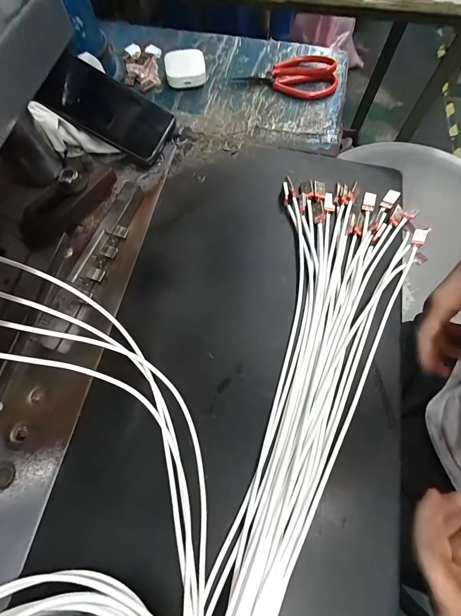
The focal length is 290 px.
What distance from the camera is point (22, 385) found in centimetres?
24.7

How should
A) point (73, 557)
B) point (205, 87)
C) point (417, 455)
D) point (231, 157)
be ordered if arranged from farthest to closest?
point (417, 455) → point (205, 87) → point (231, 157) → point (73, 557)

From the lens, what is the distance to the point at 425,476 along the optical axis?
0.454 m

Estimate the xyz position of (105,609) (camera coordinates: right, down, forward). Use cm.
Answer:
(-7.8, 18.9, 18.3)

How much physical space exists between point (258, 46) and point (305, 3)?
0.827 ft

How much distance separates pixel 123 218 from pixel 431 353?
0.378m

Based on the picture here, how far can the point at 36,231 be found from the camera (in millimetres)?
274

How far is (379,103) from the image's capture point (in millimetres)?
1437

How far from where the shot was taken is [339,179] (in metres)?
0.312

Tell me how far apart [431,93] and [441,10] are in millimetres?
250

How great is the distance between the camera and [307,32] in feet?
4.771

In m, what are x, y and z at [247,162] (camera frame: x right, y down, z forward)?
(0.019, -0.165, 0.330)

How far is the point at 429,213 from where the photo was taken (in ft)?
2.488

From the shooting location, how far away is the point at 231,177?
0.323 meters

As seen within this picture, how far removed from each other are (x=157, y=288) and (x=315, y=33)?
6.273 ft

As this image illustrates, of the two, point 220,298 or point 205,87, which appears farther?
point 205,87

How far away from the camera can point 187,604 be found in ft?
0.625

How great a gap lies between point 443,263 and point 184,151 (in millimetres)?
806

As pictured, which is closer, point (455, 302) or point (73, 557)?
point (73, 557)

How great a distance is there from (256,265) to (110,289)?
5.68 inches

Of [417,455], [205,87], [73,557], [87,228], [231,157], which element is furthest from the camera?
[417,455]

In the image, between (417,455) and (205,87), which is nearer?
(205,87)

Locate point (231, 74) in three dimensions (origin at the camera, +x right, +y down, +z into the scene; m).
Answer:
(0.001, -0.302, 0.377)
